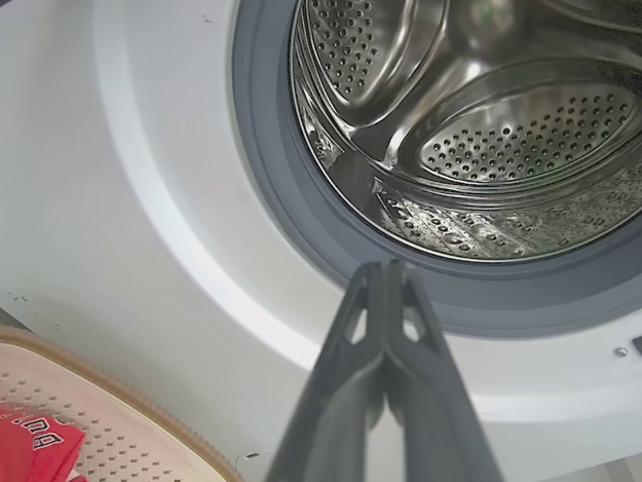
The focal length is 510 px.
[INFO] more distant of the point at x=419, y=217 / the point at x=249, y=99: the point at x=419, y=217
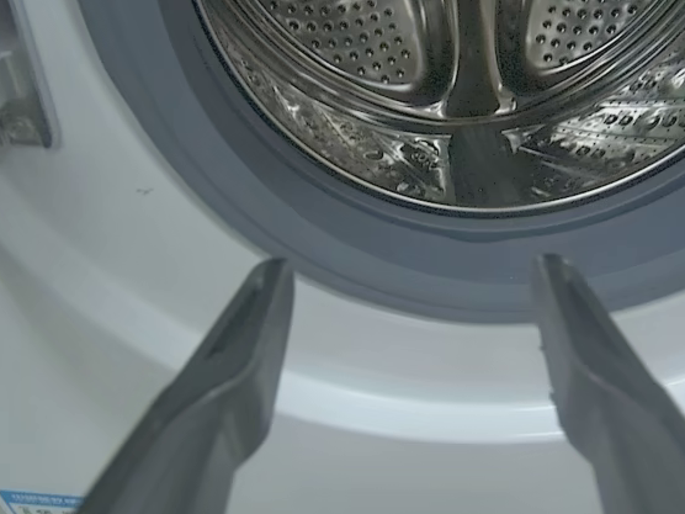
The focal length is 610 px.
[INFO] more distant of the point at x=490, y=16 / the point at x=163, y=30: the point at x=490, y=16
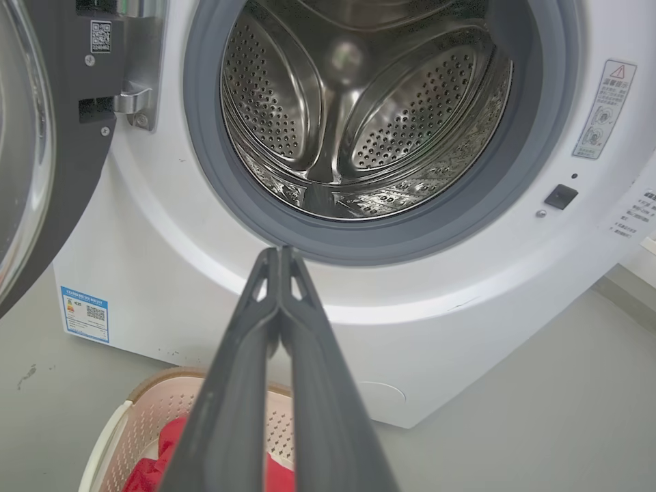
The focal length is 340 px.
[INFO] more distant of the point at x=618, y=281 / the drum near x=398, y=116: the point at x=618, y=281
